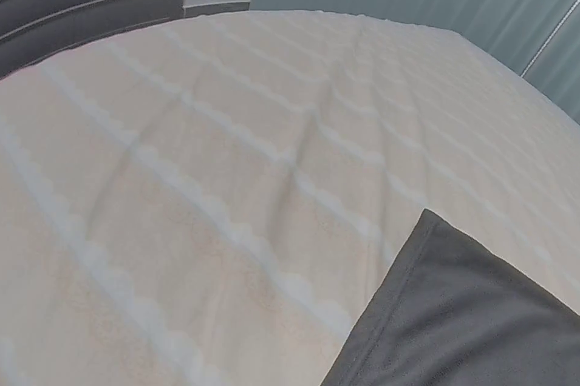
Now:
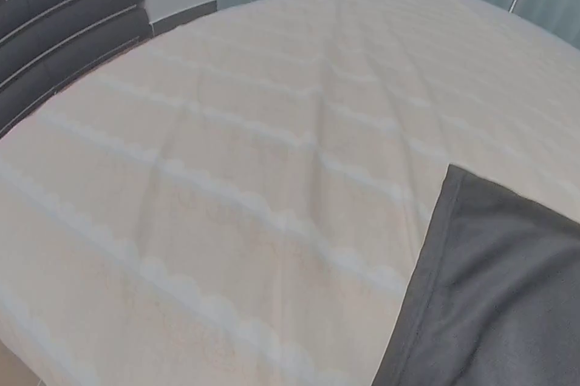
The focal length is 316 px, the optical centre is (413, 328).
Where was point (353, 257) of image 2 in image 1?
[303, 287]
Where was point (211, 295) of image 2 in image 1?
[144, 296]
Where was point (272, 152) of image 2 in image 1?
[248, 161]
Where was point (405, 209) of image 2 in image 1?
[369, 247]
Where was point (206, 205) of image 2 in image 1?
[166, 201]
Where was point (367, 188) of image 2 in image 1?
[334, 218]
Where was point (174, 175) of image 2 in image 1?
[144, 163]
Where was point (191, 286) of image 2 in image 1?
[127, 283]
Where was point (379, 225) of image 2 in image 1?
[338, 258]
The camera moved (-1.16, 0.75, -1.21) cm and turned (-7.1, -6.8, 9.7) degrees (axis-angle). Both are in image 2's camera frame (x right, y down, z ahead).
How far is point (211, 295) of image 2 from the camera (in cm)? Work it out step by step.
Match in image 1: (144, 296)
Lens distortion: too large to triangulate
Estimated depth ≈ 16.4 cm
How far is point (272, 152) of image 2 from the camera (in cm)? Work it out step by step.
Match in image 1: (248, 161)
Lens distortion: too large to triangulate
Estimated depth ≈ 22.0 cm
